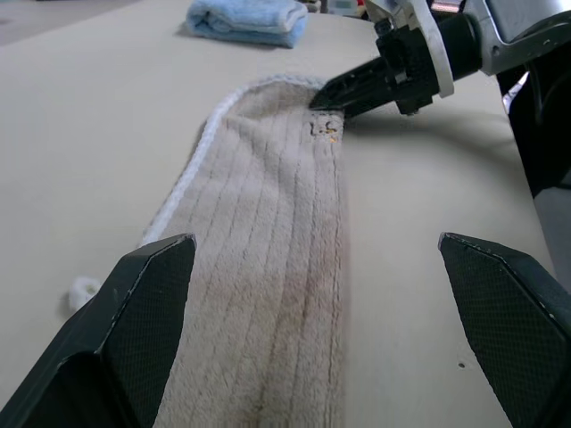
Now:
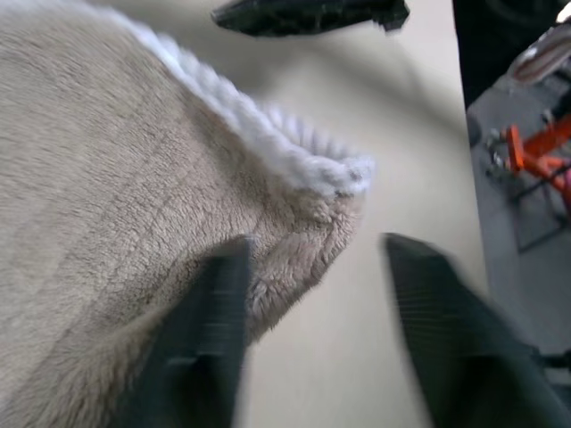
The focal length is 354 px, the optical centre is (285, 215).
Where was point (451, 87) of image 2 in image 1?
[498, 109]
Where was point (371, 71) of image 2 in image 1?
[423, 111]
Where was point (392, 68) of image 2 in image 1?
[440, 106]
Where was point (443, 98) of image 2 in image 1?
[491, 117]
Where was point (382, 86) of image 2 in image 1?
[433, 119]
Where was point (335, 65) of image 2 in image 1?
[393, 113]
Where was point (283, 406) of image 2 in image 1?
[383, 292]
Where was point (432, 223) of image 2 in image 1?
[489, 195]
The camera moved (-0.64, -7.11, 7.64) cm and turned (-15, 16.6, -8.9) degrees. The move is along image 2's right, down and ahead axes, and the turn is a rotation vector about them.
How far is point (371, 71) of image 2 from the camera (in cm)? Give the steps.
In image 1: (423, 111)
Lens distortion: small
With the camera's turn undone = (423, 111) rotated by (15, -16.6, 8.9) degrees = (344, 29)
Shift in y = 29 − 71 = -42 px
Pixels from centre = 29 − 215 = -186 px
Depth = (focal length × move down − pixels from centre × move ahead) / shift = (354 × (-7.11) − (-186) × 7.64) / (-42) = (-2516.94 − (-1421.04)) / (-42) = -1095.9 / (-42) = 26.1 cm
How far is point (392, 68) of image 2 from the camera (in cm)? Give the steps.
In image 1: (440, 106)
Lens distortion: small
With the camera's turn undone = (440, 106) rotated by (15, -16.6, 8.9) degrees = (361, 28)
Shift in y = 28 − 68 = -40 px
Pixels from centre = 28 − 215 = -187 px
Depth = (focal length × move down − pixels from centre × move ahead) / shift = (354 × (-7.11) − (-187) × 7.64) / (-40) = (-2516.94 − (-1428.68)) / (-40) = -1088.26 / (-40) = 27.2 cm
